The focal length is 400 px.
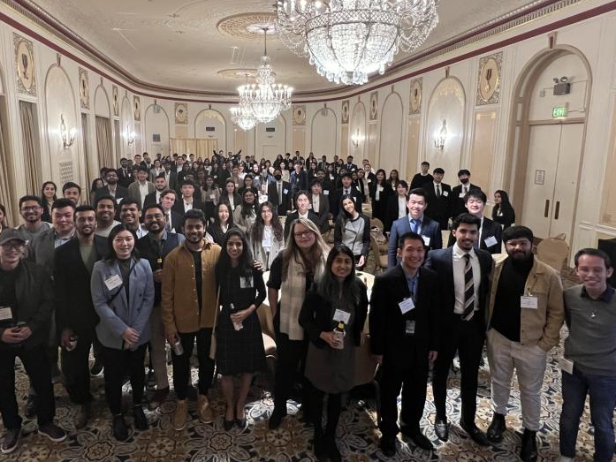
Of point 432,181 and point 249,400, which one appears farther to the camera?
point 432,181

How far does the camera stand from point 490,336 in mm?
2955

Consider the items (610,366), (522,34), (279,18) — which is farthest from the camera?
(522,34)

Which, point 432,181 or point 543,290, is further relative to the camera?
point 432,181

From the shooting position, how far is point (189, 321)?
288cm

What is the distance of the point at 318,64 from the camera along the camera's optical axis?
4325 millimetres

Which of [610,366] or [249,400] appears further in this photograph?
[249,400]

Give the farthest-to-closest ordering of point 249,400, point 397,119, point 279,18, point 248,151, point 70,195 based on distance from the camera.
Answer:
point 248,151
point 397,119
point 70,195
point 279,18
point 249,400

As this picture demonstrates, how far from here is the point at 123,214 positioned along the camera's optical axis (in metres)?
3.59

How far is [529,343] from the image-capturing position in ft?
9.05

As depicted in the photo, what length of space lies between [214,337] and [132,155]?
14215 mm

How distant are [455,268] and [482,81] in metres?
7.30

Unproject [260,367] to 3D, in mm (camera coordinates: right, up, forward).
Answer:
(-364, -997, 3013)

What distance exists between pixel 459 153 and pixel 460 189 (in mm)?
2740

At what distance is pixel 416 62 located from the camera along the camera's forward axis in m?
11.3

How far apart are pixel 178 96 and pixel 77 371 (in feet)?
59.1

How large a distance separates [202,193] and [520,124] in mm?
6371

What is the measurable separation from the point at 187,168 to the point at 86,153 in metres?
2.76

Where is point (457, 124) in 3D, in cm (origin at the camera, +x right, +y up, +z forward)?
(353, 258, 971)

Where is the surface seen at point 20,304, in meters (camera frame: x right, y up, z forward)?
(-1.87, -0.47, 2.49)

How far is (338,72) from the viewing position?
4170 millimetres

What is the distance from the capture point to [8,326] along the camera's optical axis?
2453 millimetres

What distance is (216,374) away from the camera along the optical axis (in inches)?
146
